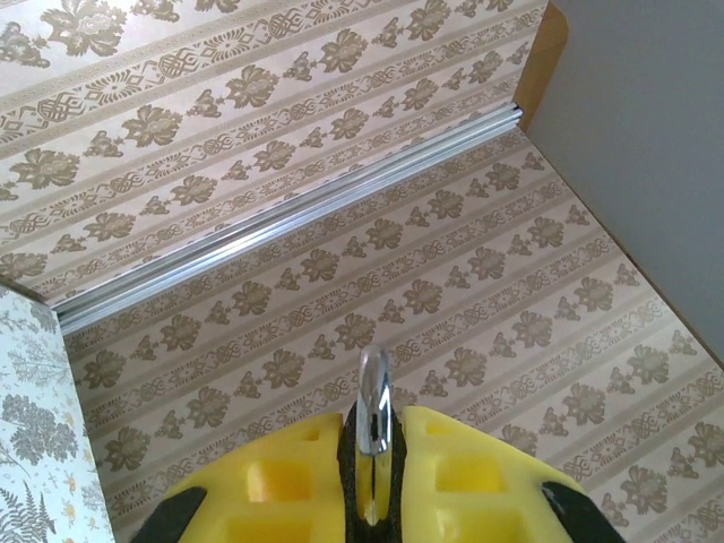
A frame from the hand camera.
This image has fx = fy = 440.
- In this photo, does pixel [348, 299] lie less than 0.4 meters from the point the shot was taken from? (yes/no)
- No
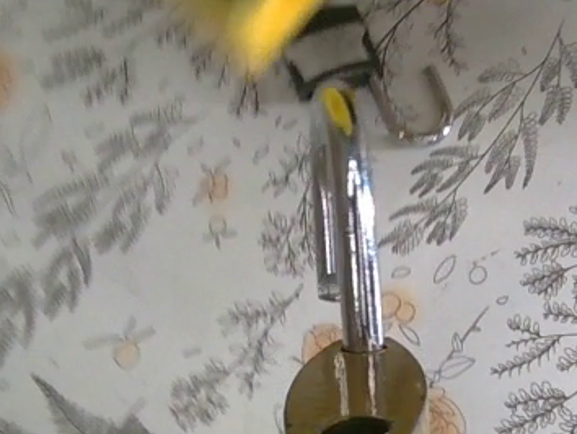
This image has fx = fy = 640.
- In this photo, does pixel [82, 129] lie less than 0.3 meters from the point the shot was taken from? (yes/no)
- Yes
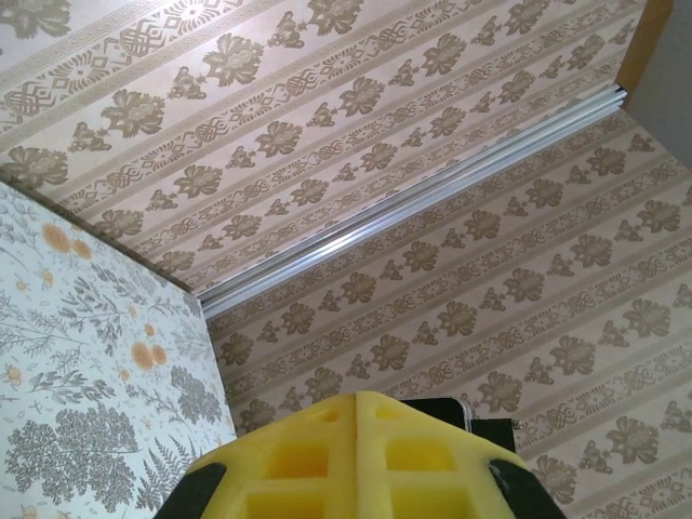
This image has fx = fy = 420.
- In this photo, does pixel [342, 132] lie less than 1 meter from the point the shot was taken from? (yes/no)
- Yes
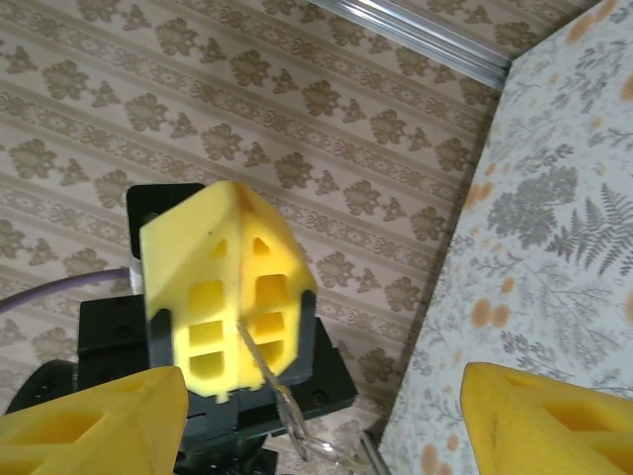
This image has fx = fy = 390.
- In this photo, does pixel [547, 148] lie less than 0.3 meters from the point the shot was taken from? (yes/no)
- No
